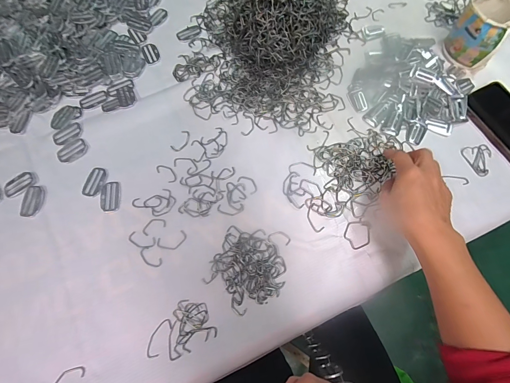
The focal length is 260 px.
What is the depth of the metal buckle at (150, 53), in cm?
47.0
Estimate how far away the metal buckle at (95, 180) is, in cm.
39.1
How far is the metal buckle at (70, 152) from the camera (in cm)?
40.5
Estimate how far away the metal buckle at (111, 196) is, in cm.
38.8
